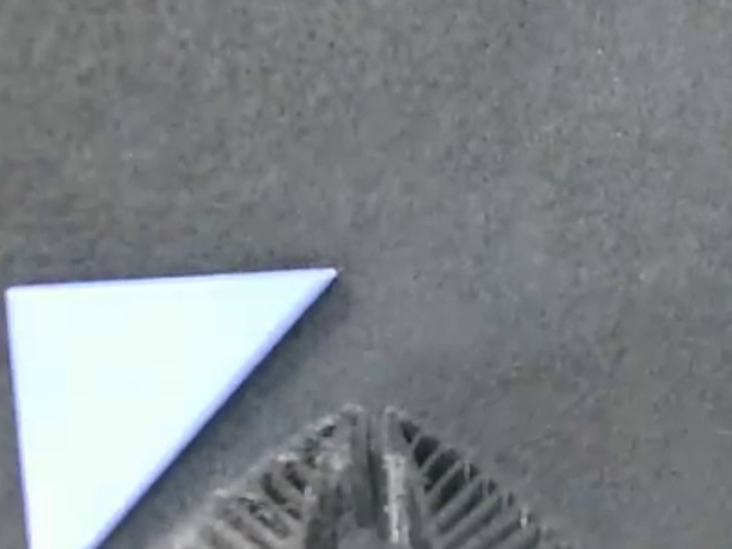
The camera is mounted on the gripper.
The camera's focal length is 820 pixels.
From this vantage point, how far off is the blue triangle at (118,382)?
About 133 mm
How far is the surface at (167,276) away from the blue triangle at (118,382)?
About 19 mm
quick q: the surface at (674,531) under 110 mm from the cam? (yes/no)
No
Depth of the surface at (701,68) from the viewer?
About 144 mm
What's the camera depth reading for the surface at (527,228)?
About 142 mm
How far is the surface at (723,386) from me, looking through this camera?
About 143 mm
